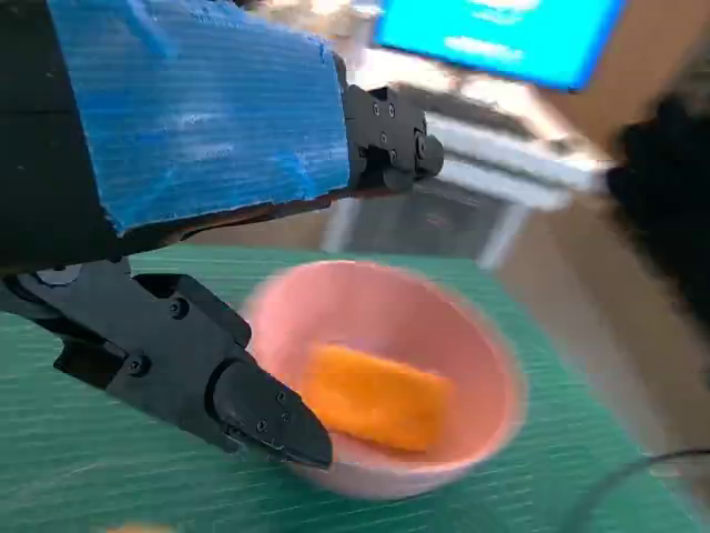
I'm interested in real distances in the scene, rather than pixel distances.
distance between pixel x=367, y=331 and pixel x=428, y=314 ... 5.7 centimetres.
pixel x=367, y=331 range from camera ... 39.2 centimetres.
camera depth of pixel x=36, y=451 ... 27.2 centimetres.
